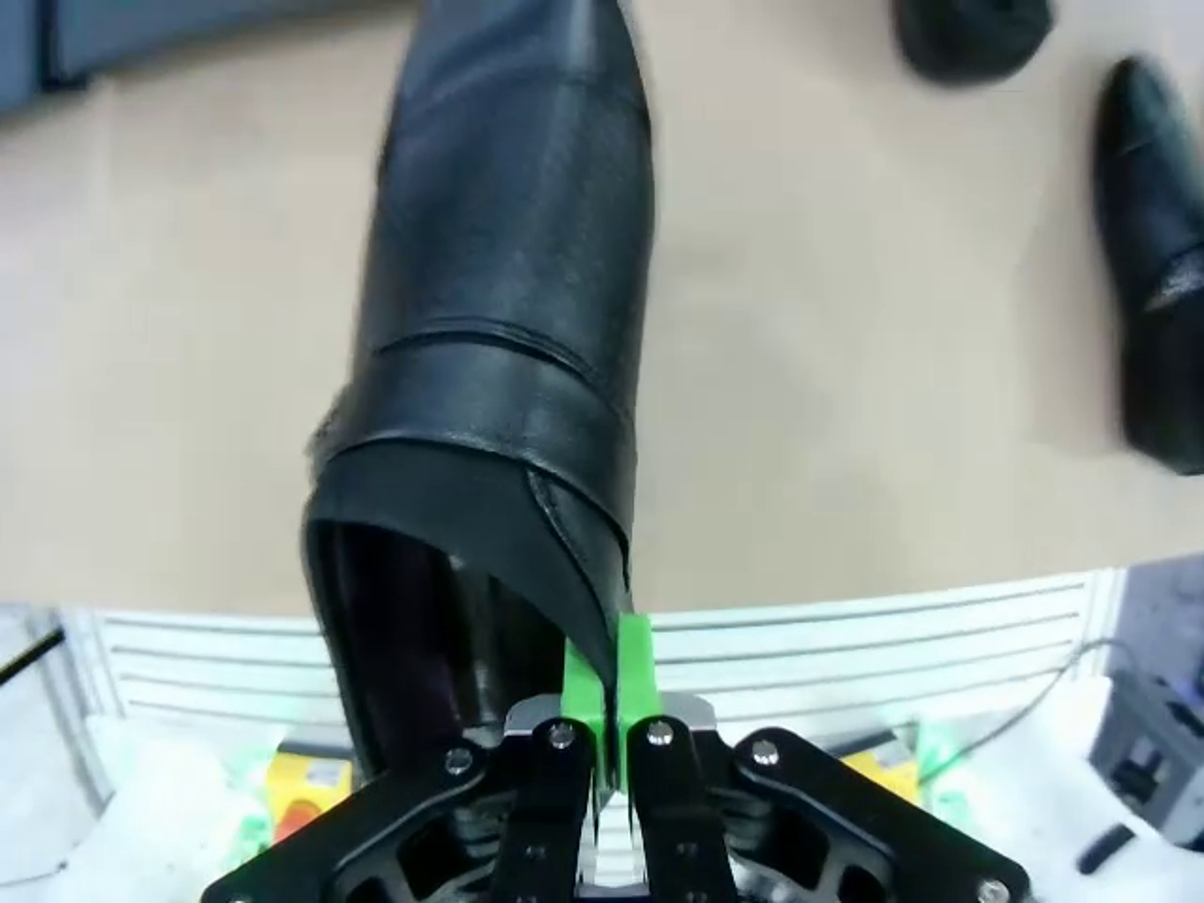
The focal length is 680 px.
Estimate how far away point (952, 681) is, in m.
0.549
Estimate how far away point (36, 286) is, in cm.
32.0
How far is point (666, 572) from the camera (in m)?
0.374
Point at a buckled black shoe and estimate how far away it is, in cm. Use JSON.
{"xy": [471, 512], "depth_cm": 11.2}
